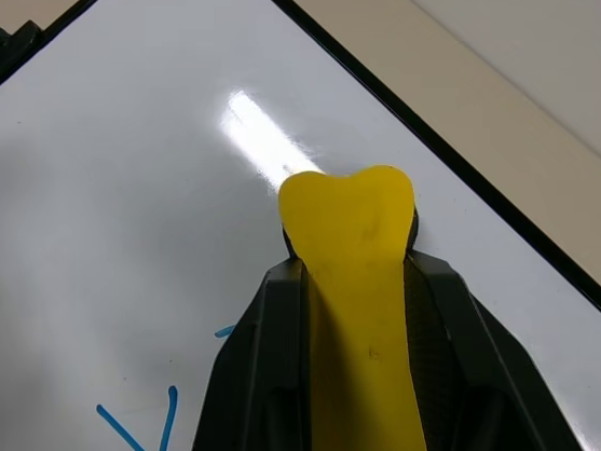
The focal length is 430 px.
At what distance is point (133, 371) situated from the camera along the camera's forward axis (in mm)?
122

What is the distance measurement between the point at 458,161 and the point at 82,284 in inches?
4.63

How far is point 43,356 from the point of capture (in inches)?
5.04

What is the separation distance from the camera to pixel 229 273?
4.84 inches

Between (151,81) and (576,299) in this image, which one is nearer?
(576,299)

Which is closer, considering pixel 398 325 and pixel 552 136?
pixel 398 325

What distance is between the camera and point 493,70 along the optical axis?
12.6cm

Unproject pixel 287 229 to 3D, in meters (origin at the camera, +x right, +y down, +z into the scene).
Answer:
(-0.003, 0.001, 0.098)

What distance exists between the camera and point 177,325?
0.402 ft

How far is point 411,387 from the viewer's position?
0.09 metres

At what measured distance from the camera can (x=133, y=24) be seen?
0.15m

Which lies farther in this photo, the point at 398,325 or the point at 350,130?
the point at 350,130

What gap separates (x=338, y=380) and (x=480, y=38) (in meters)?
0.11

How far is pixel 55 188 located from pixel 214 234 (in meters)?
0.06

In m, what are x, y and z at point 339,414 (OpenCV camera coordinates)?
(0.008, 0.040, 0.089)

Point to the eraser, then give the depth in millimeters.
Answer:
[355,295], 93 millimeters

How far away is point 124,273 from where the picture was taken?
129 mm

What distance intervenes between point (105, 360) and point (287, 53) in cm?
10.8
